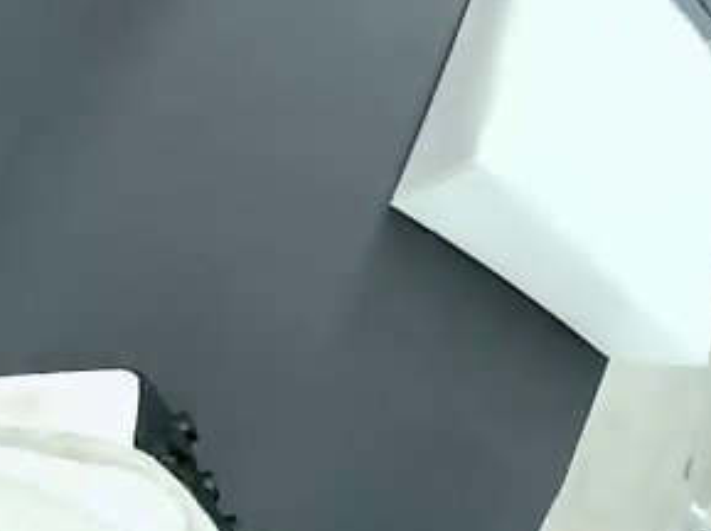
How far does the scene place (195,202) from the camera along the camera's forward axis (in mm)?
390

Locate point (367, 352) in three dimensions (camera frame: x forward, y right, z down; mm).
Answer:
(428, 11, 72)

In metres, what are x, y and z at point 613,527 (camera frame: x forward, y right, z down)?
(1.564, 1.011, 0.872)

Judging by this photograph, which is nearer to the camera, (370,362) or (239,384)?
(239,384)

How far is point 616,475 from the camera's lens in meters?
1.572

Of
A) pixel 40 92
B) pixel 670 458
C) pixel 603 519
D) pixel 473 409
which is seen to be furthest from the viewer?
pixel 670 458

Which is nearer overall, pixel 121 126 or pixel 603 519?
pixel 121 126

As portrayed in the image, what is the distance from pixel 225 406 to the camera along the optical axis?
38.0 cm

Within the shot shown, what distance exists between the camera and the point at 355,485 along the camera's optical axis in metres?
0.413

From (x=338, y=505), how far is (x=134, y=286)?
248 mm

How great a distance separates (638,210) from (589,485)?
1487 mm

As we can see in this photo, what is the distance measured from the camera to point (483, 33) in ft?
1.373

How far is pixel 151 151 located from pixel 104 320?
0.140 metres

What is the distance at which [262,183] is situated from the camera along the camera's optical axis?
411mm

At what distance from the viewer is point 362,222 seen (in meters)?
0.439

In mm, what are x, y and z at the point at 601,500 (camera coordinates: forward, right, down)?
(1538, 909, 747)

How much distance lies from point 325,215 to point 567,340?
0.284m

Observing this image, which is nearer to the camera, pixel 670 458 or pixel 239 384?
pixel 239 384

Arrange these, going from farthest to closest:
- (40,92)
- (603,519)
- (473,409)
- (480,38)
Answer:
1. (603,519)
2. (473,409)
3. (480,38)
4. (40,92)

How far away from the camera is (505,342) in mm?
480

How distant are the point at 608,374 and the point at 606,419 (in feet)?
0.480

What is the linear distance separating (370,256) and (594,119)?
0.727 ft

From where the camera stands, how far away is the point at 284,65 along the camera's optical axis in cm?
43.1
